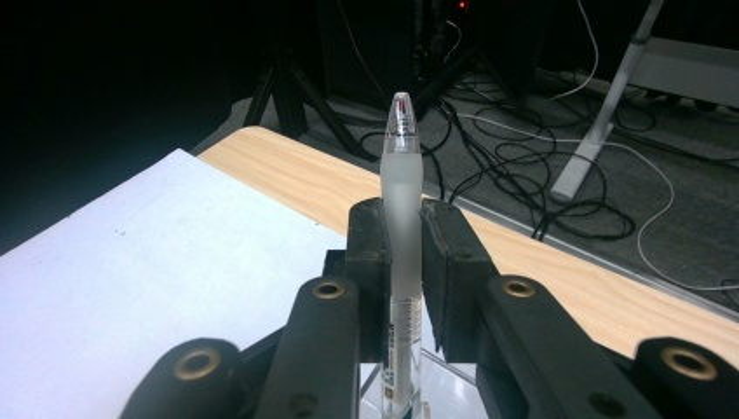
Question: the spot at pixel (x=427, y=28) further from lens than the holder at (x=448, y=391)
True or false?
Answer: True.

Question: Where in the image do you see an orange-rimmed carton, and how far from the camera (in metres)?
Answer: This image doesn't seem to have an orange-rimmed carton in it.

